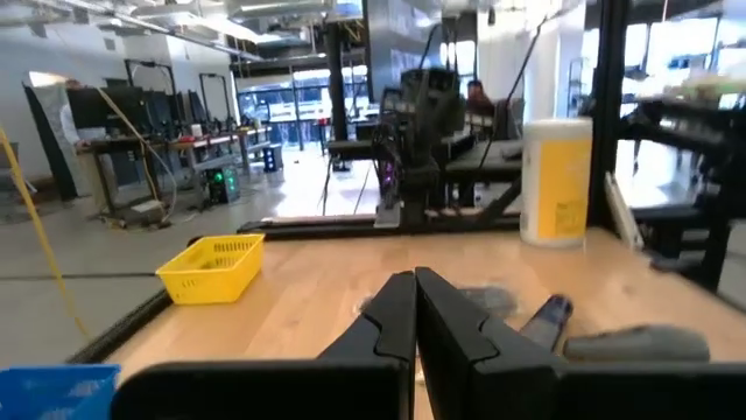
- the blue bin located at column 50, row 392 along-axis offset from the gripper tips: 14.9 cm.
- wrist-cam gripper alignment to the blue bin: 28.7 cm left, 19.5 cm down.
